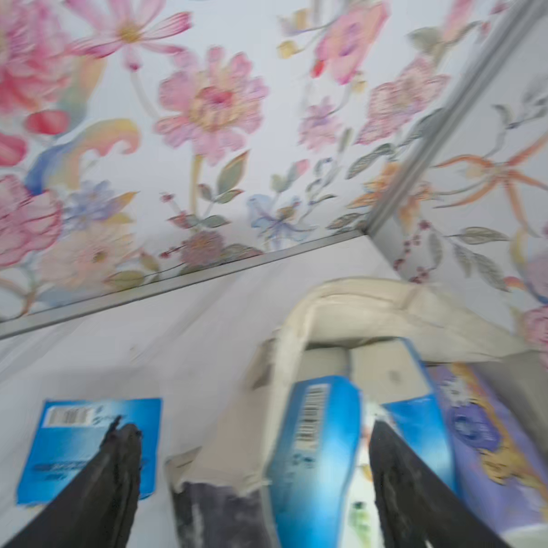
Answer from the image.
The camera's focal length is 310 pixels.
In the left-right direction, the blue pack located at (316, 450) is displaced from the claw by 4.0cm to the right.
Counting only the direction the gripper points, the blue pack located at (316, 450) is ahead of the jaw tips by 7.0cm.
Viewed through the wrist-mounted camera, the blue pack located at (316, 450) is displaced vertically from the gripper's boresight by 10.8cm down.
